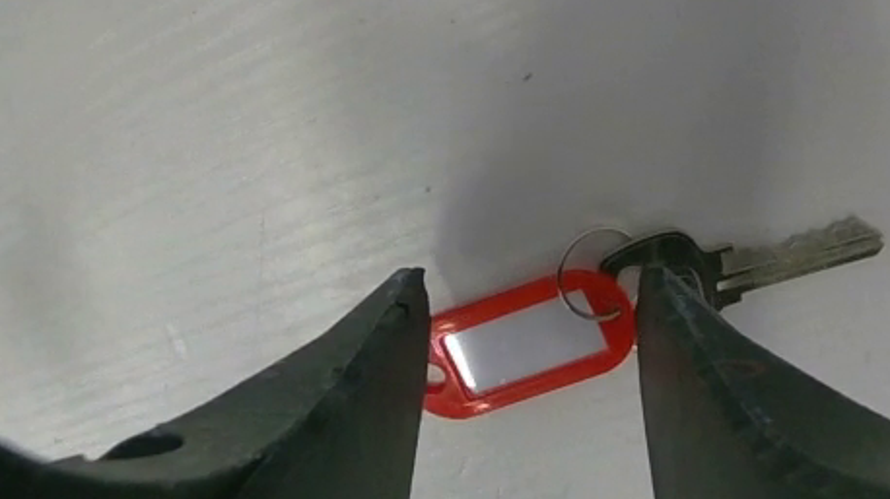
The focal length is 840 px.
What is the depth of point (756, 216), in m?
0.157
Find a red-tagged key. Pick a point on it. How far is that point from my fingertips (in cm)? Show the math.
Where the fingertips would meet: pixel (530, 284), depth: about 14.9 cm
Red-tagged key: pixel (515, 350), depth: about 16.7 cm
Forward = object depth - fingertip depth = 16.7 - 14.9 = 1.8 cm
Right of the fingertips: about -0.3 cm
Down from the fingertips: about 1.5 cm
Distance = sqrt(forward^2 + right^2 + down^2) = sqrt(1.8^2 + (-0.3)^2 + 1.5^2) = 2.4 cm
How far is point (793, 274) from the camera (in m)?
0.160
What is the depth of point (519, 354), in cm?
16.7
